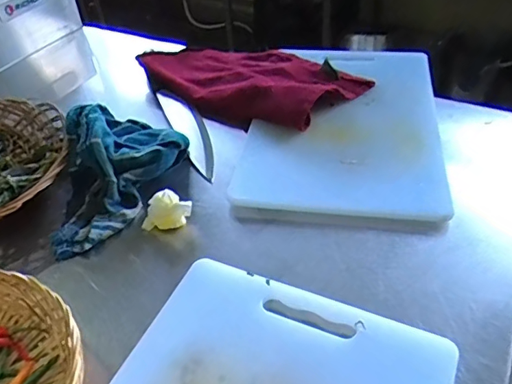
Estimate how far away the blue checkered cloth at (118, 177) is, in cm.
49.5
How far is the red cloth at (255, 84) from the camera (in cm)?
64.0
